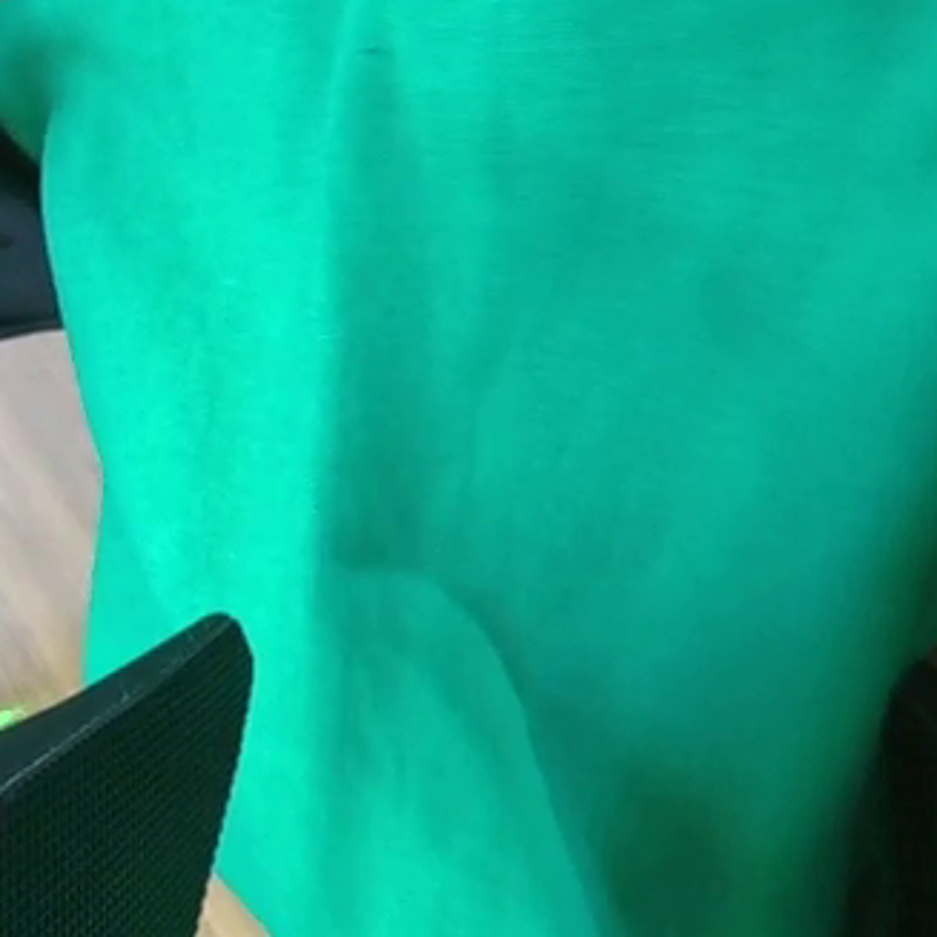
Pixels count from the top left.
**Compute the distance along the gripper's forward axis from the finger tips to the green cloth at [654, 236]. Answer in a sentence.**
In the pointing direction, the distance still to close between the jaws and the green cloth is 0.019 metres.

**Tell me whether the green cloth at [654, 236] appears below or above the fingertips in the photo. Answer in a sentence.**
The green cloth at [654, 236] appears above the fingertips in the photo.

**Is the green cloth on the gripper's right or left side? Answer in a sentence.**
The green cloth lies to the gripper's right.

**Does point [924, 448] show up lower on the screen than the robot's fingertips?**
No.

